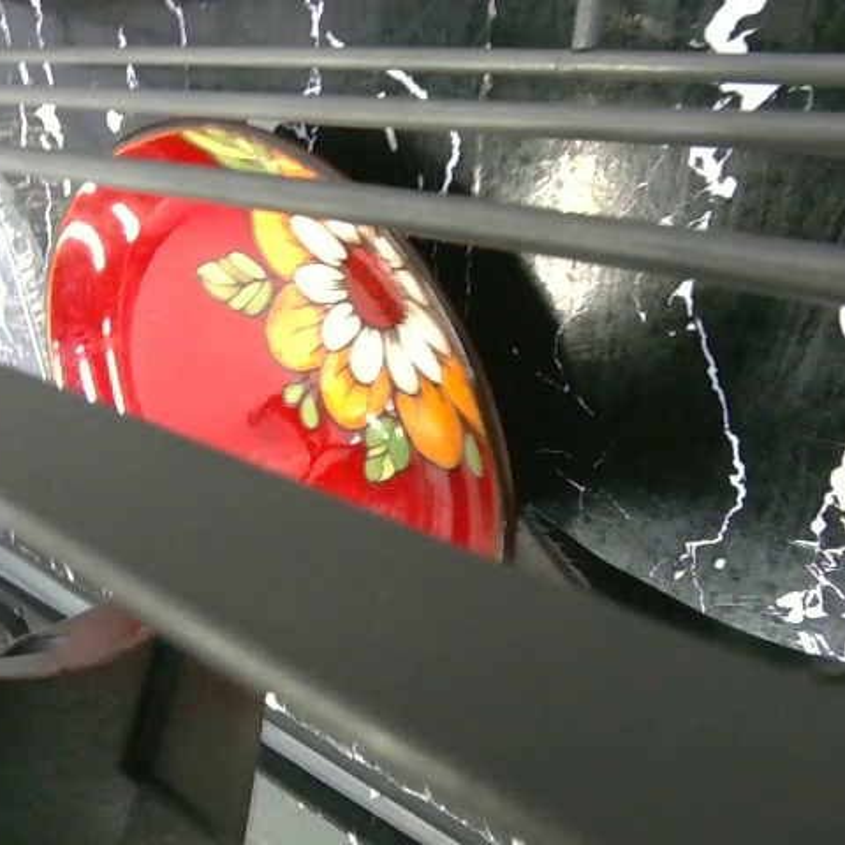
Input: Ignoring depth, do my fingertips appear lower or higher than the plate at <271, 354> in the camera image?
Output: Lower.
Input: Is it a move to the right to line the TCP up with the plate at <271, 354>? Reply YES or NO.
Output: NO.
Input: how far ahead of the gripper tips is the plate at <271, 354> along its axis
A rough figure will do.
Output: Approx. 0.04 metres.
